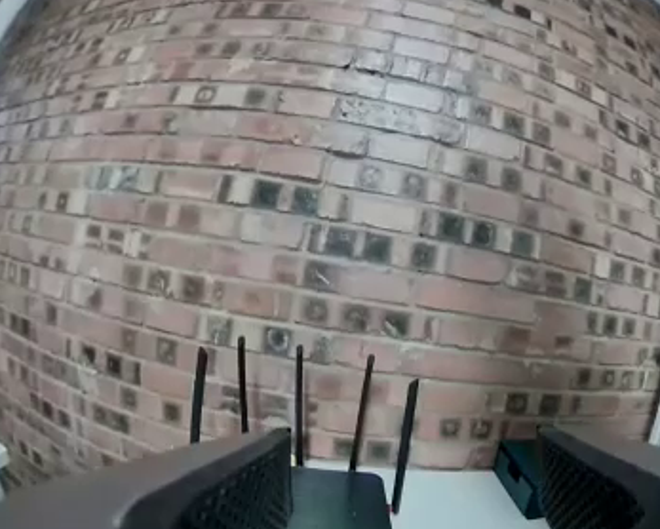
Report the depth value at the spot at pixel (611, 88). Report lengths in inches. 17.0 inches.
Depth to the spot at pixel (212, 128), please. Report lengths in inches. 21.2 inches.
Distance, the spot at pixel (531, 427) to the spot at pixel (345, 303) (inches)? 17.2 inches.
What's the spatial distance between the spot at pixel (212, 128) and the spot at pixel (641, 109) (inches)? 39.8 inches.
what is distance of the spot at pixel (641, 109) to the camera
Report lengths in inches. 16.3 inches.
Need depth of the spot at pixel (345, 303) from the camera. Report lengths in inches. 18.8 inches.
